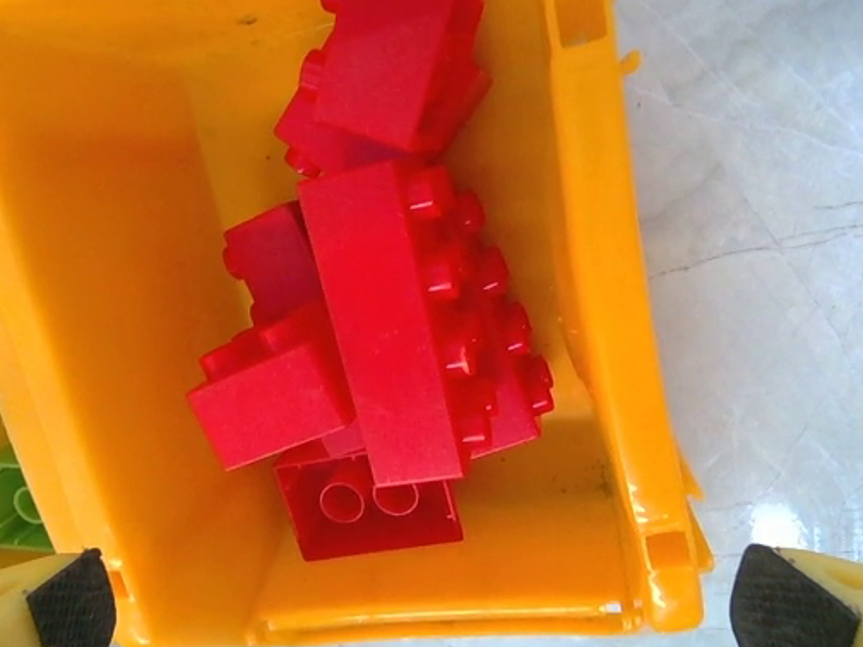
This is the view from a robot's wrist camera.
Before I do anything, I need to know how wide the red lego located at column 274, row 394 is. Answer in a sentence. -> A grasp on the red lego located at column 274, row 394 requires a jaw opening of about 1.3 in.
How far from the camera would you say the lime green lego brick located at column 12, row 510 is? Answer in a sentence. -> The estimated depth of the lime green lego brick located at column 12, row 510 from the camera is 8.8 in.
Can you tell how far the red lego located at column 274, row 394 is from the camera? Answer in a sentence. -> The camera sees the red lego located at column 274, row 394 at a depth of 5.4 in.
